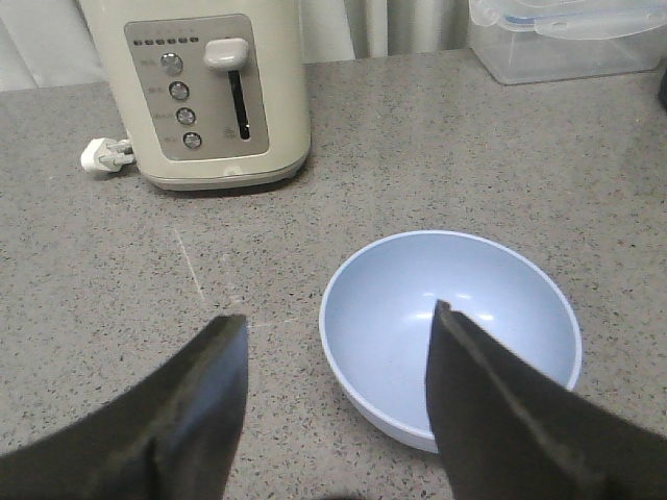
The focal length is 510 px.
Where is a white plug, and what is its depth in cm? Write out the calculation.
Position in the image: (105, 155)
Edges: (107, 139), (107, 172)
Size in the image = 172 - 139 = 33 px
True size ≈ 3.0 cm
Distance from the camera = focal length * true size / size in the image = 510 * 3.0 / 33 = 46.4 cm
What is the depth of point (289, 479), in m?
0.268
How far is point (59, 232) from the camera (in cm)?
41.9
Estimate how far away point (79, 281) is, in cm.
37.7
